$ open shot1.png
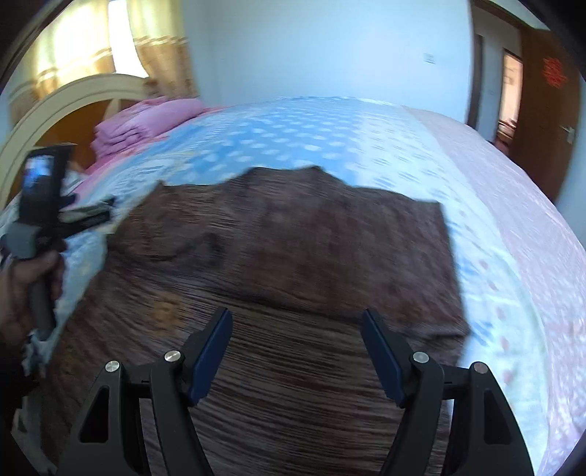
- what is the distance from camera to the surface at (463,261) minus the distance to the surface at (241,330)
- 1.2 in
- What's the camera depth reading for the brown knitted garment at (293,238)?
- 8.6 in
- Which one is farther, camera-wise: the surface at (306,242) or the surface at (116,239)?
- the surface at (116,239)
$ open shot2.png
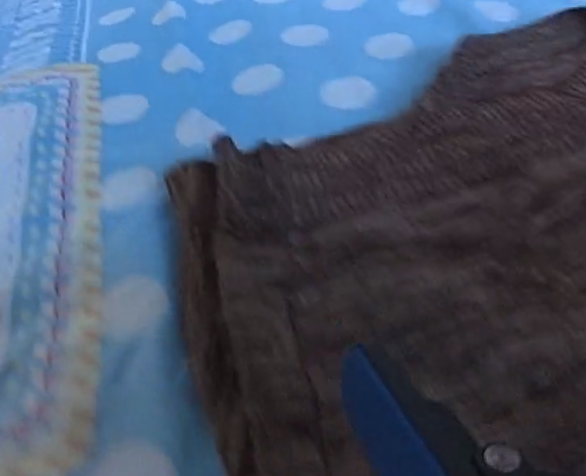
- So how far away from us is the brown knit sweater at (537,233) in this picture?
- 8.0 in
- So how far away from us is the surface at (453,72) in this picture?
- 10.5 in
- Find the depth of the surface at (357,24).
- 13.3 in
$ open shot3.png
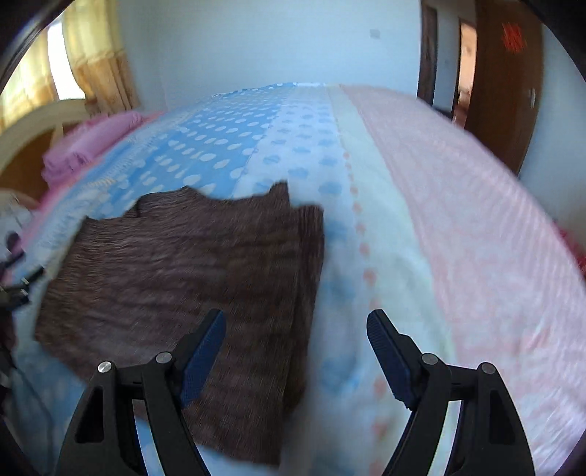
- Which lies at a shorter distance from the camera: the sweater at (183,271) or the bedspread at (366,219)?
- the sweater
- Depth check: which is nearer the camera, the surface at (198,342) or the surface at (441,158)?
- the surface at (198,342)
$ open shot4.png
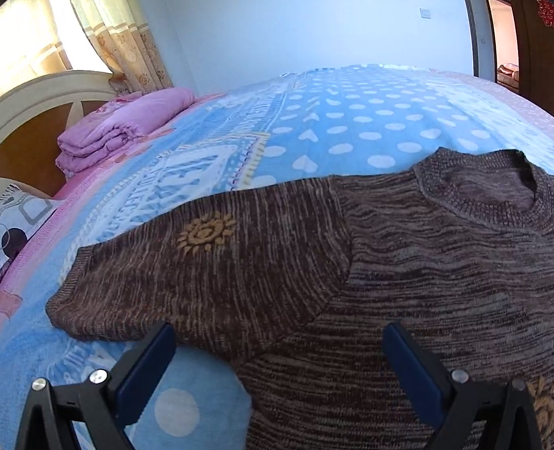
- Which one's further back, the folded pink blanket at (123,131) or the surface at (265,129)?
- the folded pink blanket at (123,131)
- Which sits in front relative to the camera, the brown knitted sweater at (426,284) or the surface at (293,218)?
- the brown knitted sweater at (426,284)
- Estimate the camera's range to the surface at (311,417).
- 3.4 in
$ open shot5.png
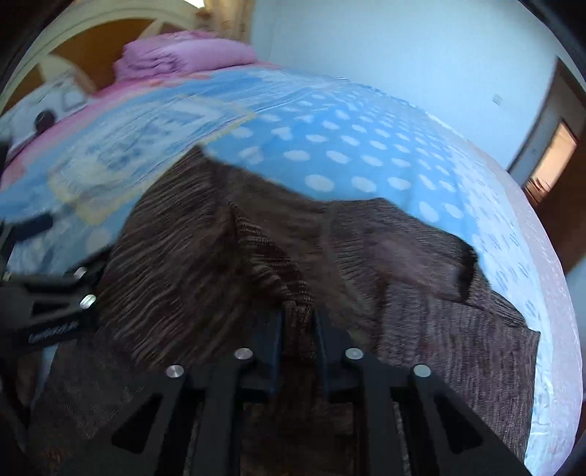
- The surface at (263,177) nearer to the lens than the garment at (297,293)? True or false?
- false
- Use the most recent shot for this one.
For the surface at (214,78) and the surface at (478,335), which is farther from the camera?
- the surface at (214,78)
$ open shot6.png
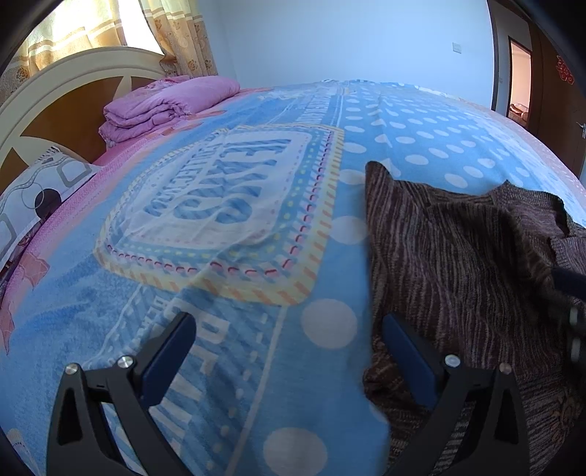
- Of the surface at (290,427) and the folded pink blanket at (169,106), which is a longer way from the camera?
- the folded pink blanket at (169,106)
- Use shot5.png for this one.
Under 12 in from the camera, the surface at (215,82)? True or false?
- false
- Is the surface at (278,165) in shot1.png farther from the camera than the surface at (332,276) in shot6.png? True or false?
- true
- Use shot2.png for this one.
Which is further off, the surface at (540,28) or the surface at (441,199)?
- the surface at (540,28)
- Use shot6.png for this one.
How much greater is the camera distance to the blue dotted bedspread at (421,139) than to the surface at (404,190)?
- 4.3 in
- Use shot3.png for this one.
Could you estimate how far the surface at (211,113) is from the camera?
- 25.2 in
